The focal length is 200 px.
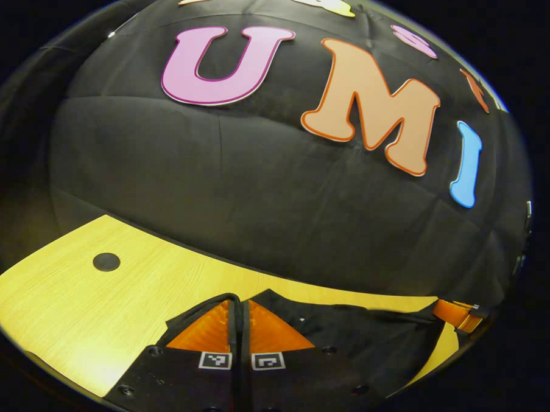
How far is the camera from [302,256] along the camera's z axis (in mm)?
448

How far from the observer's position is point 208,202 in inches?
15.57

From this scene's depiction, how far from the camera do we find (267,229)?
16.56 inches

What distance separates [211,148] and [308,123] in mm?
202

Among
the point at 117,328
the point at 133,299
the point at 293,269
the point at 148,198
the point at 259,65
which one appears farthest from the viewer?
the point at 293,269

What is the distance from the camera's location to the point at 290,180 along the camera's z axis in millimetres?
385

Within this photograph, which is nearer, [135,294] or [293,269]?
[135,294]

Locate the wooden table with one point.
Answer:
(55, 292)

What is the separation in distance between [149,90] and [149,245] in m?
0.409

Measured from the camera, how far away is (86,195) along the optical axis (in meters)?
0.367

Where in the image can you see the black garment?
(371, 336)

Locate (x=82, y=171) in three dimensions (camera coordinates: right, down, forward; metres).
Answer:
(-0.551, -0.122, 0.340)

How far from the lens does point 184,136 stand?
343 millimetres

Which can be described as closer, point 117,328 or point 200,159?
point 117,328

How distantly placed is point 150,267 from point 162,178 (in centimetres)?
22.3

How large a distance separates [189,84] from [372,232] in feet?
1.869

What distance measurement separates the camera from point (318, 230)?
0.425 meters

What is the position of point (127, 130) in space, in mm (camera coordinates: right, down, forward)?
(-338, -211, 323)

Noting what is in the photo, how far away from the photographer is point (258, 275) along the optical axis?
1.304ft
